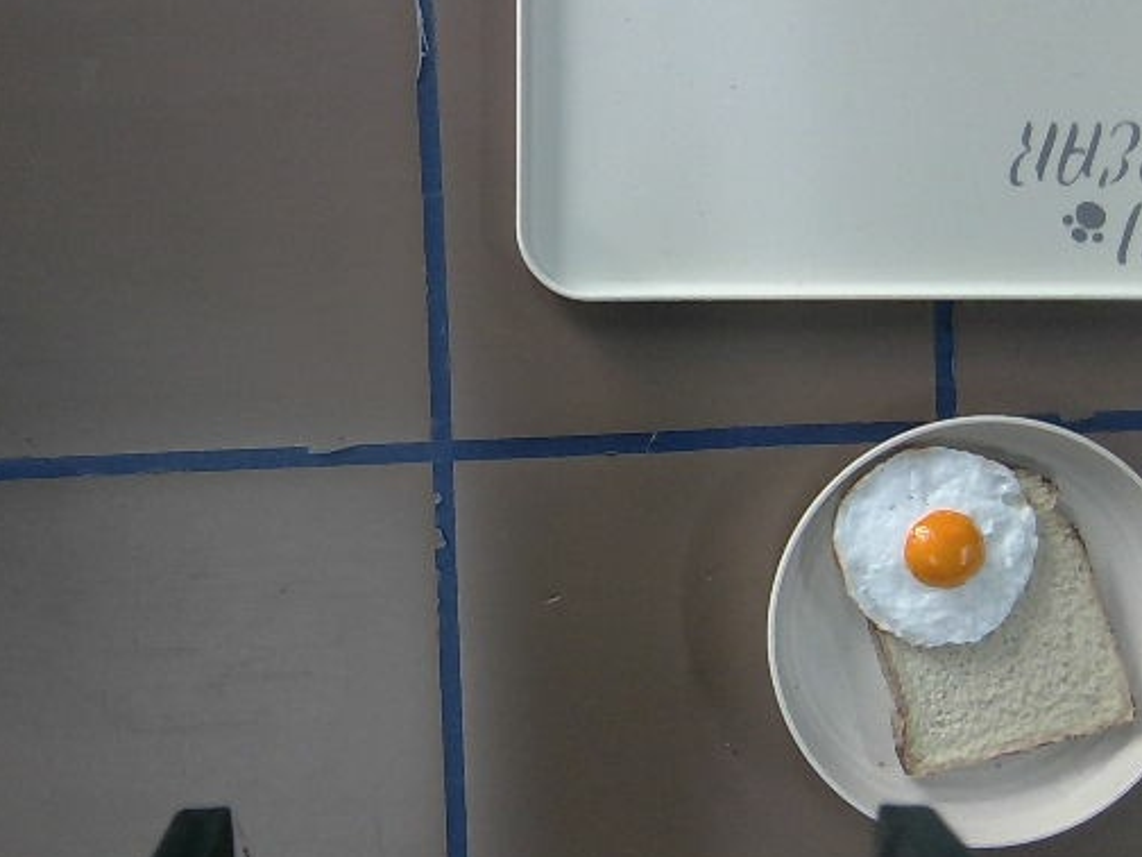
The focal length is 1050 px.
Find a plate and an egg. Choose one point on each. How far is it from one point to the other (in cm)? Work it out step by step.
Plate: at (1018, 799), depth ≈ 49.2 cm
Egg: at (934, 538), depth ≈ 46.5 cm
Difference in the image plane ≈ 13.5 cm
Depth difference = 49.2 - 46.5 = 2.7 cm
Distance = sqrt(difference in the image plane^2 + depth difference^2) = sqrt(13.5^2 + 2.7^2) = 13.8 cm
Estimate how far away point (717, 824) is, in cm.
50.7
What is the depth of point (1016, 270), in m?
0.493
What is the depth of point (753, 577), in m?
0.502
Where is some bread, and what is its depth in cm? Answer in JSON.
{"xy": [1043, 681], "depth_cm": 48.4}
